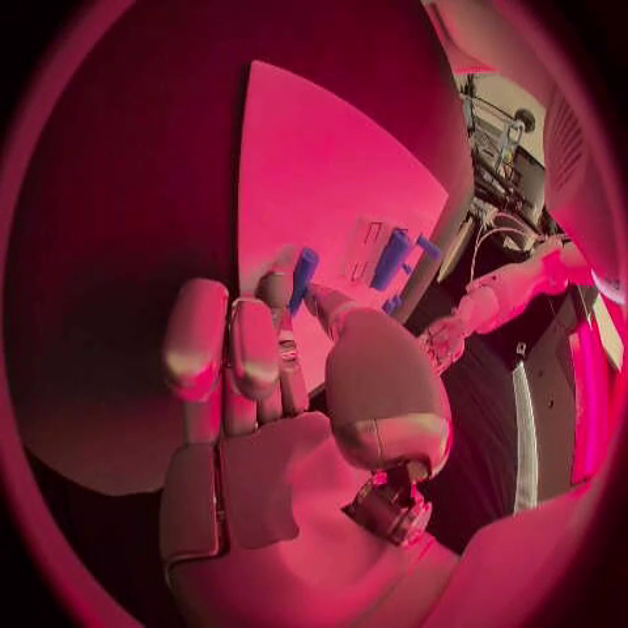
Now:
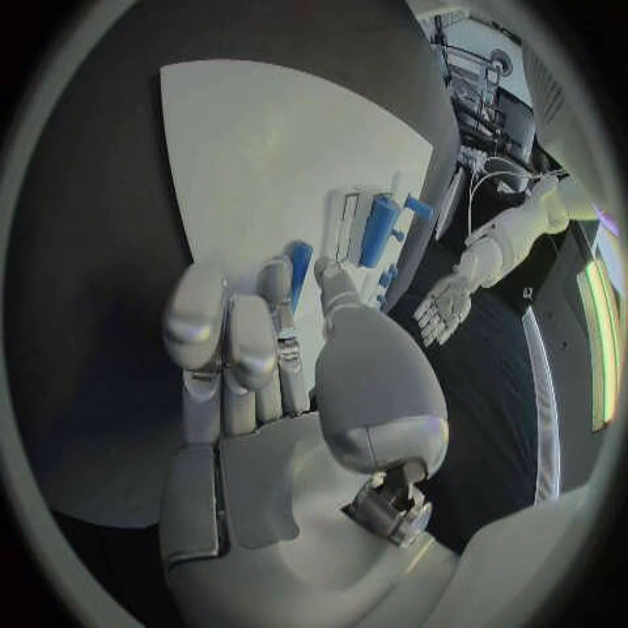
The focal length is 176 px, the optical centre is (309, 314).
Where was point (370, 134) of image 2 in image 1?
[398, 175]
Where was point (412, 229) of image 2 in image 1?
[418, 266]
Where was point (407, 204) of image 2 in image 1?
[418, 242]
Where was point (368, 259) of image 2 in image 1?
[378, 283]
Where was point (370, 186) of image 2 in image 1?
[390, 219]
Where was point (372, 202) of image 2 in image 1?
[391, 233]
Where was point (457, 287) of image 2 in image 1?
[453, 328]
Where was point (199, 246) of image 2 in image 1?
[249, 230]
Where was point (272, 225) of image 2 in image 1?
[309, 232]
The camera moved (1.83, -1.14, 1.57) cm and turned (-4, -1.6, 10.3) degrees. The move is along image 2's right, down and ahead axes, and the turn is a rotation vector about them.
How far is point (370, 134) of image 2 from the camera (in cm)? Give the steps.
Same point in image 1: (398, 175)
Lens distortion: too large to triangulate
Estimated depth ≈ 12.2 cm
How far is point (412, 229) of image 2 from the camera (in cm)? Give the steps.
Same point in image 1: (418, 266)
Lens distortion: too large to triangulate
Estimated depth ≈ 36.2 cm
